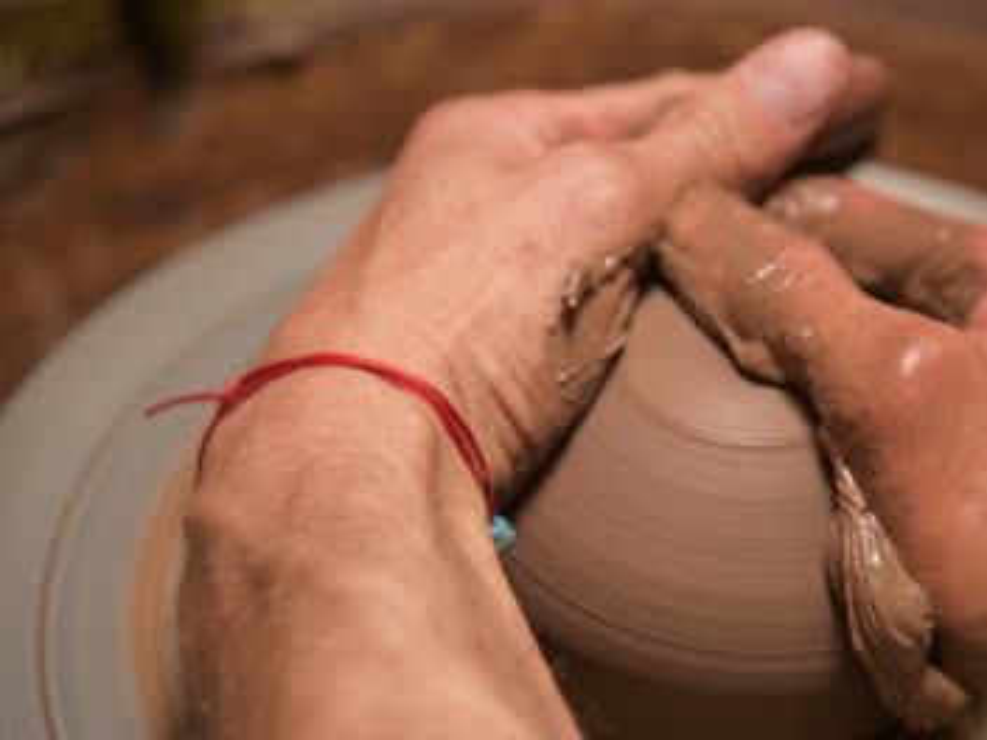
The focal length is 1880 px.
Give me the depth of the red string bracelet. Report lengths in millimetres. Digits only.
456
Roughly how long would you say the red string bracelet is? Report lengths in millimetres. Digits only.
80
